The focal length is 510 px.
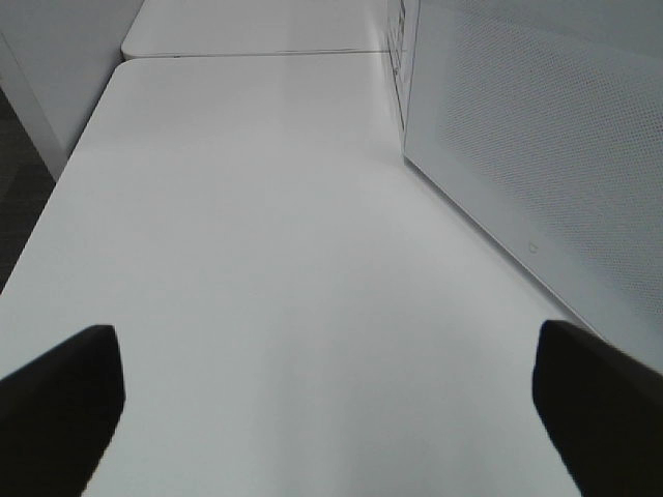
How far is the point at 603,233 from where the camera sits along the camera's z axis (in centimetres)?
31.8

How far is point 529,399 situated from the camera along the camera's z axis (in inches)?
13.43

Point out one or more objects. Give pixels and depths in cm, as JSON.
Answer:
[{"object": "white table", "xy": [270, 229], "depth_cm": 45.8}, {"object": "white panel", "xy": [539, 155], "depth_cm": 34.3}]

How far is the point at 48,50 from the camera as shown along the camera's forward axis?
0.53 meters

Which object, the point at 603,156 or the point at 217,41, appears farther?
the point at 217,41

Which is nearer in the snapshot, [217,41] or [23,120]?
[23,120]

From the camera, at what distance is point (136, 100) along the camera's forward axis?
0.61 m

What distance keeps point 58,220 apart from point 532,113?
1.363 ft

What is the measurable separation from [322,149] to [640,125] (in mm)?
316

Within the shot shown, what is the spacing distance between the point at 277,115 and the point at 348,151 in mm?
104

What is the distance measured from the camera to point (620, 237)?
307mm

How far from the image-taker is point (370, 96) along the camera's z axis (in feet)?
1.94

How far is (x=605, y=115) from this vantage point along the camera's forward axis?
0.28 m

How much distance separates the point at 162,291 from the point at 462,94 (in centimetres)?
28.4

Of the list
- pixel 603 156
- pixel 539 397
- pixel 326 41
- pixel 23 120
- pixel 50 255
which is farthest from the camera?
pixel 326 41

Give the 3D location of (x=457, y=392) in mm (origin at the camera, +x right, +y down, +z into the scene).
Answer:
(86, 112, 345)

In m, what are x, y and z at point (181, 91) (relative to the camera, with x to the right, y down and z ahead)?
(-0.179, -0.163, 0.622)

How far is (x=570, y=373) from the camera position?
4.19 inches
